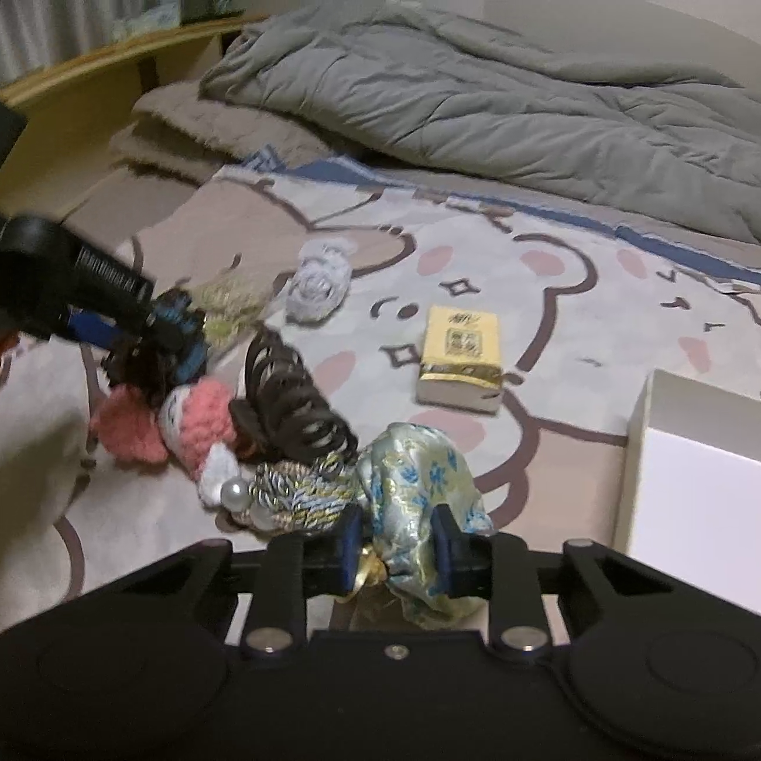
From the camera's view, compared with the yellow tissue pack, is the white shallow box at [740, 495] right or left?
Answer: right
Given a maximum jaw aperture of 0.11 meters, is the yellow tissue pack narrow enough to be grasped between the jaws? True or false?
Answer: true
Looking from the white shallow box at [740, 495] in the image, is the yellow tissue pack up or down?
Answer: up
